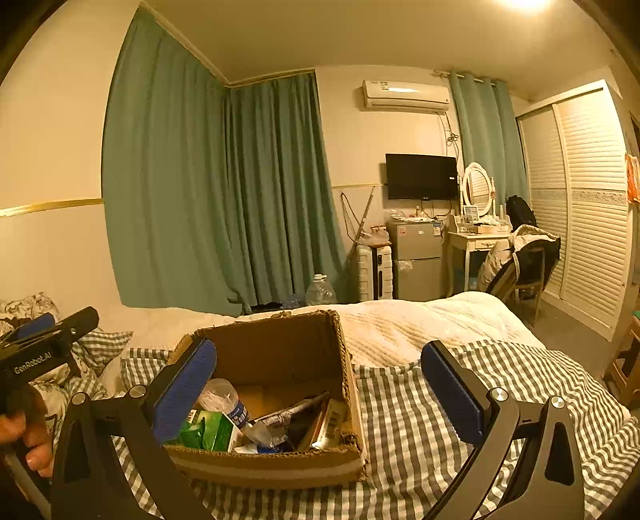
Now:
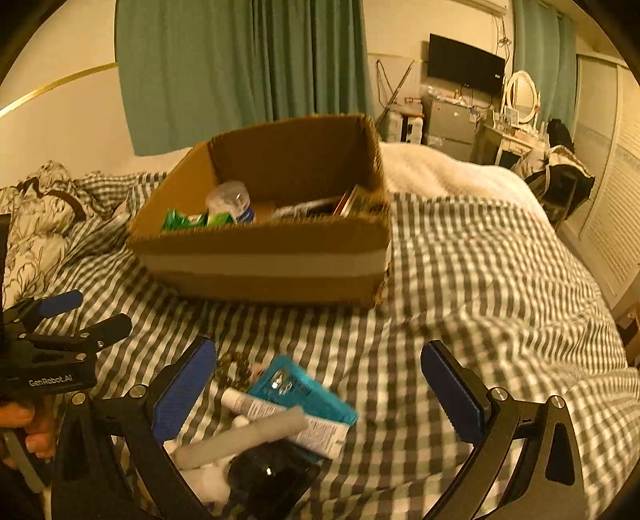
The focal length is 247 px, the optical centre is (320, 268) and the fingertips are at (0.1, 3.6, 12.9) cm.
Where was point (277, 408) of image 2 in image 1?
out of view
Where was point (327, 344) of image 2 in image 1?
[323, 514]
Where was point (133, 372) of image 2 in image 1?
out of view
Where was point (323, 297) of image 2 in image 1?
[315, 485]
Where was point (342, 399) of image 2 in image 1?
out of view
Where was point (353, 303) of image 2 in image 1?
[341, 483]
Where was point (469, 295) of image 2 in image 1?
[444, 456]
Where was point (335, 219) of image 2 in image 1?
[314, 453]
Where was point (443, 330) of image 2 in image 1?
[420, 493]
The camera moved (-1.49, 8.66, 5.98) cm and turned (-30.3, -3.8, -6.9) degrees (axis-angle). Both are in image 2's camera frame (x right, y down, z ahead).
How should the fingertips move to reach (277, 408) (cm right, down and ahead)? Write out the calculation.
Match in image 1: out of view, so can't triangulate
Estimated depth ≈ 18.6 cm
Right of the camera ≈ -3.7 cm
Down from the camera ≈ 12.1 cm
From the fingertips = (right, down, depth) - fingertips = (-3.7, 12.1, 18.6) - (0.1, 3.6, 12.9) = (-3.8, 8.5, 5.7) cm
Is that point where the fingertips would close? no
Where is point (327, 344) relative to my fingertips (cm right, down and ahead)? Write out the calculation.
Match in image 1: (323, 514)
Lens distortion: too large to triangulate
Estimated depth ≈ 25.7 cm
Right of the camera ≈ 0.7 cm
Down from the camera ≈ 8.1 cm
From the fingertips = (right, down, depth) - fingertips = (0.7, 8.1, 25.7) - (0.1, 3.6, 12.9) = (0.6, 4.5, 12.8) cm
Is that point where the fingertips would close? no
